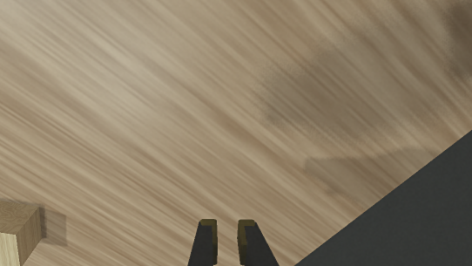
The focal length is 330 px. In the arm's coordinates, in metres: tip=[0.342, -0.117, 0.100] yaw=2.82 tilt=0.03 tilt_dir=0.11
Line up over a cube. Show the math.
Cube: at (5, 234)
Going straight down, the gripper lands at: (223, 139)
Gap right in the image ≈ -0.166 m
Gap up in the image ≈ -0.066 m
Image right, in the arm's axes = (cos(yaw), sin(yaw)) = (cos(2.82), sin(2.82)) = (-0.949, 0.316)
Image up, in the arm's axes = (-sin(yaw), cos(yaw)) = (-0.316, -0.949)
Move = gap right · image right + gap up · image up = -0.166 · (-0.949, 0.316) + (-0.066) · (-0.316, -0.949) = (0.178, 0.010) m
New position = tip + move = (0.342, -0.117) + (0.178, 0.010) = (0.520, -0.107) m
Length of the move = √(0.178² + 0.010²) = 0.178 m
Lined up to begin with (within 0.02 m)? 0.178 ≥ 0.02, so no
